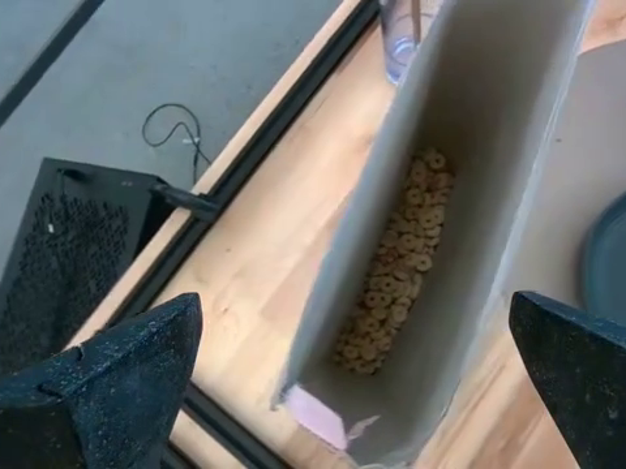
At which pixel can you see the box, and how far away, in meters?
[445, 196], 0.369 meters

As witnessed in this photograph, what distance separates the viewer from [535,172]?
0.145 meters

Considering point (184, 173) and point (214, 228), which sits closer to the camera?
point (214, 228)

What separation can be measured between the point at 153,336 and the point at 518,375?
38.5 cm

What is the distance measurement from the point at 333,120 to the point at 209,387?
306 mm

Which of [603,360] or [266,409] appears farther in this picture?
[266,409]

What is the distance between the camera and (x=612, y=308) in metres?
0.367

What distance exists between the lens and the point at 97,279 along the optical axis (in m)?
0.750

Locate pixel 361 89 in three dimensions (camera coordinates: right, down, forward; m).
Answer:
(0.054, -0.159, 0.464)

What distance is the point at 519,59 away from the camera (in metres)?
0.199

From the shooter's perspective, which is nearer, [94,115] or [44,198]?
[44,198]

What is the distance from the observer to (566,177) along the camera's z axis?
411mm

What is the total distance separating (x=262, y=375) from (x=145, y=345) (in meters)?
0.355

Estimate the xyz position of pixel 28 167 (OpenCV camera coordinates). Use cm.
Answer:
(-103.2, -24.3, 153.2)

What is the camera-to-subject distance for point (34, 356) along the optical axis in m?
0.728

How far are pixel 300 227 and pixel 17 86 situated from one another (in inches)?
67.71

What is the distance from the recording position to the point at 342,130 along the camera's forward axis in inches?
18.01

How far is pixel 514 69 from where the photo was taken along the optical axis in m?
0.206
